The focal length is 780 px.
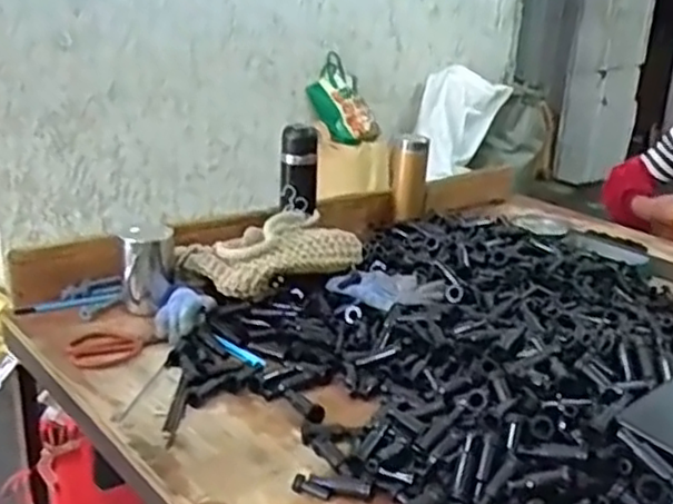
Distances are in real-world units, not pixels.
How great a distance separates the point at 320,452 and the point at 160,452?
16.6 centimetres

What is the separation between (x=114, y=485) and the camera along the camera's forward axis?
3.885 feet

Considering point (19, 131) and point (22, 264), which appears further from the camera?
point (19, 131)

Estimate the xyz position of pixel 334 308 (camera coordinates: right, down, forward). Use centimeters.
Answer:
(-0.3, 7.9, 107.5)

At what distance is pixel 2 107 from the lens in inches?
89.46

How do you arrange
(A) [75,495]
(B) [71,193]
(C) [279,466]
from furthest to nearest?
(B) [71,193] → (A) [75,495] → (C) [279,466]

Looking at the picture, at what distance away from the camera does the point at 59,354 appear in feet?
3.318

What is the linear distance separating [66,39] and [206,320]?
1.682 m

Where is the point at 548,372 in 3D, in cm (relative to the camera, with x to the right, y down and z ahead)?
(22.6, 12.8, 82.9)

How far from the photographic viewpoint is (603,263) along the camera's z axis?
1.220m

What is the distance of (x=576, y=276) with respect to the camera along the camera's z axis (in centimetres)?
110.7

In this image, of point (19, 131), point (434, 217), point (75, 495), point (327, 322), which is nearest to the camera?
point (327, 322)

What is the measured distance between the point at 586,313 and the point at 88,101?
1928mm

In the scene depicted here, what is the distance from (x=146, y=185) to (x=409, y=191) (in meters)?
1.432

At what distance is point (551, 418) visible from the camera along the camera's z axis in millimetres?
772

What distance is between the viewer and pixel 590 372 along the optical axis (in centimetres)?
80.5

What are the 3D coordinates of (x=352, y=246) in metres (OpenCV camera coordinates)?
(0.023, -0.008, 1.154)

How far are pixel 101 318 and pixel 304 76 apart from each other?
1937 millimetres

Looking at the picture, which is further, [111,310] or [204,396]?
[111,310]

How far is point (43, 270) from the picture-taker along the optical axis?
111.5cm

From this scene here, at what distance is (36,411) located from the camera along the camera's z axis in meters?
1.187

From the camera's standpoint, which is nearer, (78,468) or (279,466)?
(279,466)

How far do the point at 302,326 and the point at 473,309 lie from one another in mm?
227
